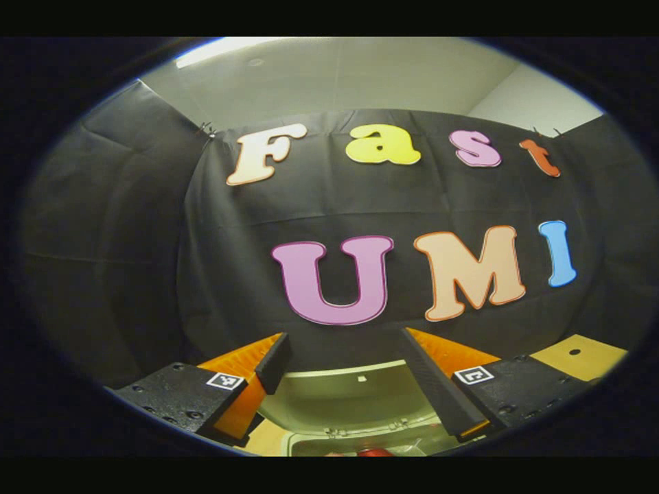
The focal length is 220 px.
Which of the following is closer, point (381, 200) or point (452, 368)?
point (452, 368)

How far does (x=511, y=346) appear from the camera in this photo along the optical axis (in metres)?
0.456

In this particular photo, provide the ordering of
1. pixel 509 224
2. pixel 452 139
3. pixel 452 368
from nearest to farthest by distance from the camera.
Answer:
pixel 452 368, pixel 509 224, pixel 452 139

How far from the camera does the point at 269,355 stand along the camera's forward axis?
109mm

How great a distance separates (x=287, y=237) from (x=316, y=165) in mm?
274

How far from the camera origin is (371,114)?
705 millimetres

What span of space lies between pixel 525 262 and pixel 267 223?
0.790 metres

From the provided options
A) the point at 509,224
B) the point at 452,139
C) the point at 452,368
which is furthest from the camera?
the point at 452,139

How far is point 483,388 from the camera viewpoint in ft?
0.159

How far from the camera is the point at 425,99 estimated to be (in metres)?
1.655

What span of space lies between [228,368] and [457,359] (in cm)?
11.9

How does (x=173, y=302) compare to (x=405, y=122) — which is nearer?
(x=173, y=302)

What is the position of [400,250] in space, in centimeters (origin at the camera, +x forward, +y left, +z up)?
(52.7, -18.0, -0.9)

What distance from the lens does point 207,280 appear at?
608mm

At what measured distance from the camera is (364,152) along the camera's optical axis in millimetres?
633

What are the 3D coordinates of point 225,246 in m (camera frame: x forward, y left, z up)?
(0.605, 0.316, 0.002)

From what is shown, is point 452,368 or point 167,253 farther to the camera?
point 167,253

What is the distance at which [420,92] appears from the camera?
5.067 ft

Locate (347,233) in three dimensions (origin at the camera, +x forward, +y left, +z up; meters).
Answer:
(0.555, -0.045, 0.039)

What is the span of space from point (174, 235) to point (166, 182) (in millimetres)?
205

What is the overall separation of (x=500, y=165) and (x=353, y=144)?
1.795 ft

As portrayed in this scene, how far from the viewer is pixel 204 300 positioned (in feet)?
1.950

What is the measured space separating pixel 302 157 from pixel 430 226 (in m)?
0.467
